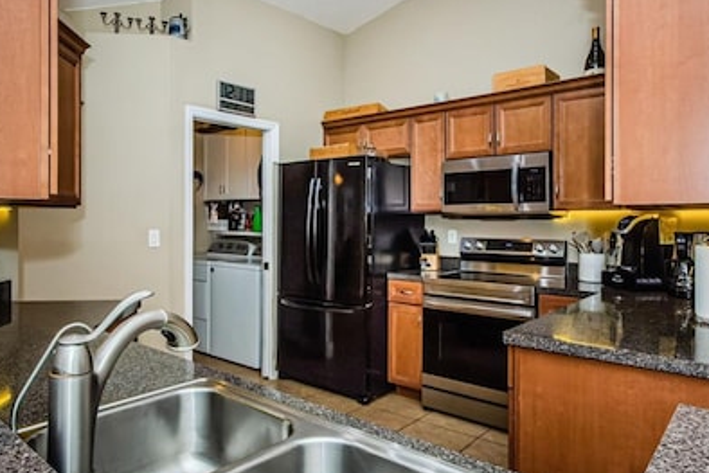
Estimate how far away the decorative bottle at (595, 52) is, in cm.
322.9
